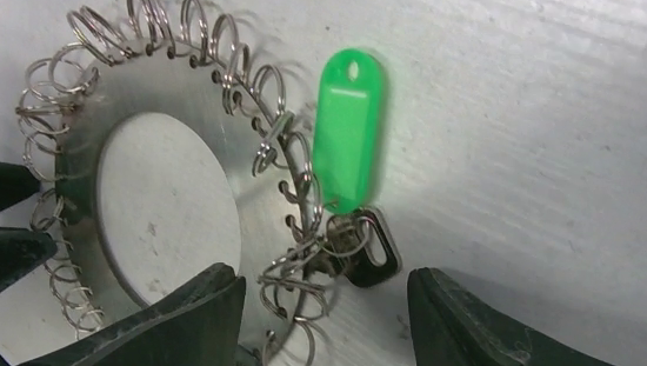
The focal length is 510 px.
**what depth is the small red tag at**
This photo doesn't show any small red tag.

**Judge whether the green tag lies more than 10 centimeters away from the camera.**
yep

